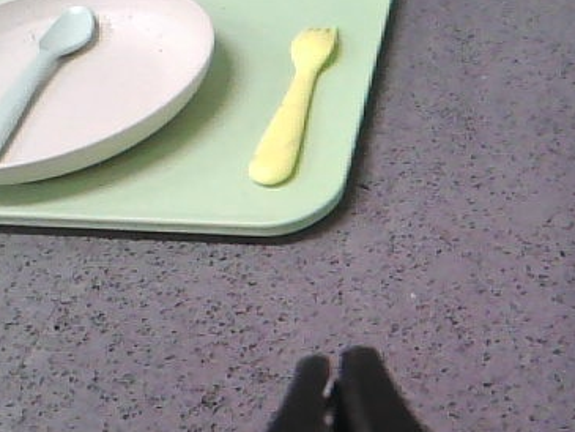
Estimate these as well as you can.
- the depth at the point at column 307, row 119? Tell me briefly.
- The camera is 423 mm from the point at column 307, row 119.
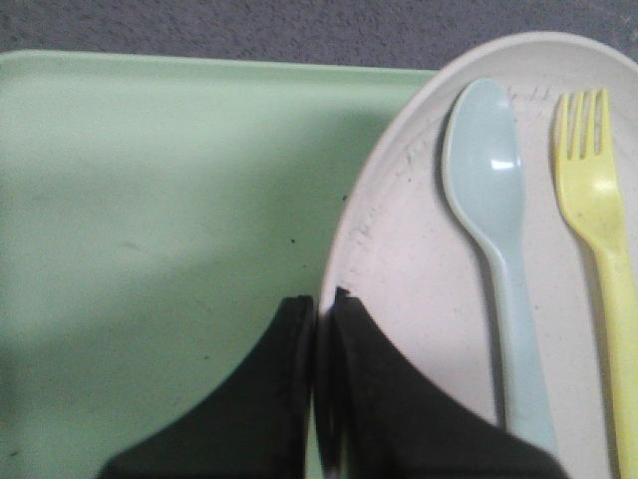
- the depth at the point at column 543, row 429? Tell me briefly.
- The camera is 170 mm from the point at column 543, row 429.
